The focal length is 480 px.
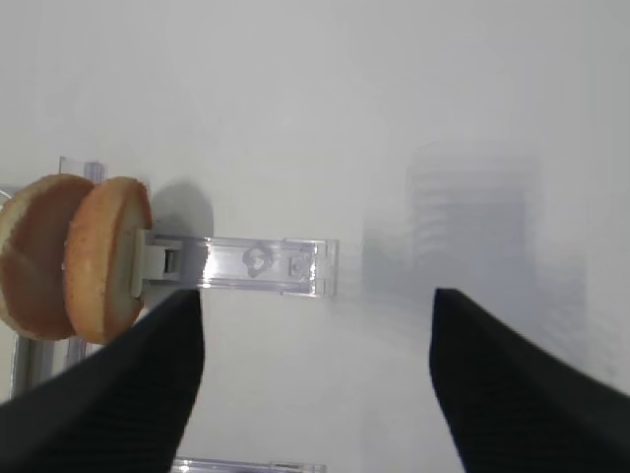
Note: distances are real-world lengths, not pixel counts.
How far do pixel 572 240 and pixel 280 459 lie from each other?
24.2cm

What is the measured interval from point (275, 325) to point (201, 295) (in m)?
0.054

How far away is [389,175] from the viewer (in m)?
0.325

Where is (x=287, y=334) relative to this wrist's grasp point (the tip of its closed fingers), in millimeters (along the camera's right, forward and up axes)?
(-20, 201, -51)

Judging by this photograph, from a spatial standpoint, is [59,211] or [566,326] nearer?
[59,211]

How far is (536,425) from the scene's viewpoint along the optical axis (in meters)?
0.069

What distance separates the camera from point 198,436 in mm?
324

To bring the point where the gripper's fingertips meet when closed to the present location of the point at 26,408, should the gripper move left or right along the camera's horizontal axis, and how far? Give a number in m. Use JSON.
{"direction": "left", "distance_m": 0.041}

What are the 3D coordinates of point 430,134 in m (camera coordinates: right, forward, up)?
(0.076, 0.326, 0.058)

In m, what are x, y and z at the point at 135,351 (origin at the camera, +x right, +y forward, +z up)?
(-0.033, 0.087, -0.023)

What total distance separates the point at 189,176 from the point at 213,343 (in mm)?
115

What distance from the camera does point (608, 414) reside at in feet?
0.217

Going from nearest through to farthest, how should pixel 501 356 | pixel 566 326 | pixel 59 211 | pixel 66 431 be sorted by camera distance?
pixel 66 431 → pixel 501 356 → pixel 59 211 → pixel 566 326

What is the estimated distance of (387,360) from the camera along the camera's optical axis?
32.1 cm

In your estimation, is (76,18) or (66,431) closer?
(66,431)

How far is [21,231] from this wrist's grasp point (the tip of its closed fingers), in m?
0.187

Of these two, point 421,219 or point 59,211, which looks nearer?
point 59,211

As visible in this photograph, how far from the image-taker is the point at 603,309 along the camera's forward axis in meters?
0.317

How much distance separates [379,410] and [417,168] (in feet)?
0.535

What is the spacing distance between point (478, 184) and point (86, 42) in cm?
28.9

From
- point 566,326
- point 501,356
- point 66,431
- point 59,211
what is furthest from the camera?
point 566,326

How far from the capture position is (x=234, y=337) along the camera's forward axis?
32.5 cm

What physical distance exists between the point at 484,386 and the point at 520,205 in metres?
0.258

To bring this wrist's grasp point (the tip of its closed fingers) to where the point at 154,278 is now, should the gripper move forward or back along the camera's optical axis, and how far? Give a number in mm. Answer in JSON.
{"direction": "forward", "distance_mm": 167}

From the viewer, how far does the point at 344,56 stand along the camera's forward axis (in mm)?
330

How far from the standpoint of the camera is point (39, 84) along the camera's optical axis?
0.340m

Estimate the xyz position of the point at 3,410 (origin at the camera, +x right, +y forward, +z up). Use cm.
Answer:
(-4.4, 6.8, -2.7)
